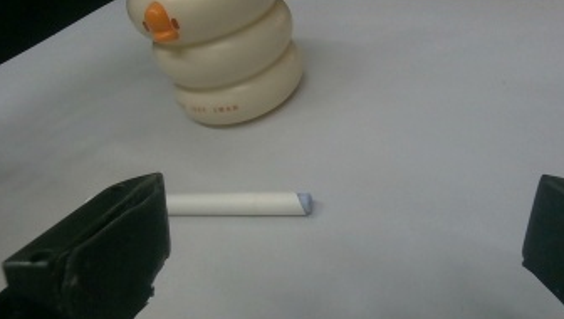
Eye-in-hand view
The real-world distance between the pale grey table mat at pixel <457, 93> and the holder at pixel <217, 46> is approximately 15.8 cm.
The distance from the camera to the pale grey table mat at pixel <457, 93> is 23.5 cm.
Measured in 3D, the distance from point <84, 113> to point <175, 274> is 23.1 cm.
